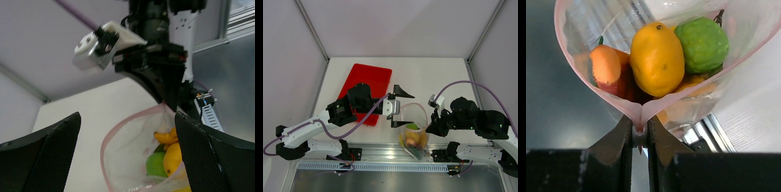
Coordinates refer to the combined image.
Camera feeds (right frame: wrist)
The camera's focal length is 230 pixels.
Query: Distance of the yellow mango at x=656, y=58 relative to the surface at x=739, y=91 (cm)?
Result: The distance is about 22.9 centimetres.
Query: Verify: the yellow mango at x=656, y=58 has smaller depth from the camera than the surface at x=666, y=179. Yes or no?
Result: no
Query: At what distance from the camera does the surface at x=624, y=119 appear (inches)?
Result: Depth: 5.0 inches.
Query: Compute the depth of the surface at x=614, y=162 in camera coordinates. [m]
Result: Its depth is about 0.067 metres.
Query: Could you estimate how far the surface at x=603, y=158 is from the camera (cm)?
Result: 7.5 centimetres.
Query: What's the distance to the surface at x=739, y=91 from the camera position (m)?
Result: Depth: 0.412 metres.
